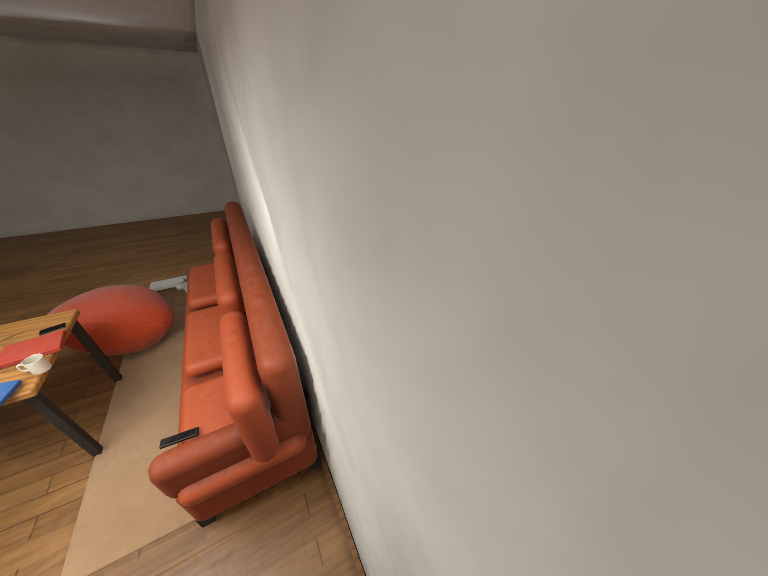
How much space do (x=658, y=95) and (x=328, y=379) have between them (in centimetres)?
91.8

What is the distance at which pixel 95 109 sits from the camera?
4.462 m

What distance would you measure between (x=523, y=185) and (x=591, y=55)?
0.050 m

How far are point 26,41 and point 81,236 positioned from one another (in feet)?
9.031

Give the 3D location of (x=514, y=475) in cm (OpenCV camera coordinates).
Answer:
(9.4, 13.5, 19.8)

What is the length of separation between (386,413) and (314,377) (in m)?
0.919

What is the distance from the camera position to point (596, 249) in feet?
0.376

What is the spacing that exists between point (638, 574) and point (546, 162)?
0.204 m

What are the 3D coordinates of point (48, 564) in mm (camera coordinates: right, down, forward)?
(-1862, 1535, 1521)

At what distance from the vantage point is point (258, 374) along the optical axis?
1356 millimetres

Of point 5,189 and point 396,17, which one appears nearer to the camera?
point 396,17

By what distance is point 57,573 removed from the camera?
1494mm

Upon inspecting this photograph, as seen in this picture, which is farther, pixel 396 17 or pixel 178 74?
pixel 178 74

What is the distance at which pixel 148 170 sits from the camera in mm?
5150

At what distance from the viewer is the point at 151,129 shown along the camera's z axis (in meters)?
4.889

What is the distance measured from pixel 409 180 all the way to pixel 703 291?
177mm

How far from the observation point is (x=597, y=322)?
0.399 feet

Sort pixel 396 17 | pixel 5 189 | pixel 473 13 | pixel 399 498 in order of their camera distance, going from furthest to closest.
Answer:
pixel 5 189, pixel 399 498, pixel 396 17, pixel 473 13

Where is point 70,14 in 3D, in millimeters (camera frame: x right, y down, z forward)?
(-2812, -2454, 2458)

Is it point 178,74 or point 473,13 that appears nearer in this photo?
point 473,13

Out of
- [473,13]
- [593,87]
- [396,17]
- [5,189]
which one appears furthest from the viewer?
[5,189]

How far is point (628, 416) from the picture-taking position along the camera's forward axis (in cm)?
12.0

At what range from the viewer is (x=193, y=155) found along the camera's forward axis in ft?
17.555
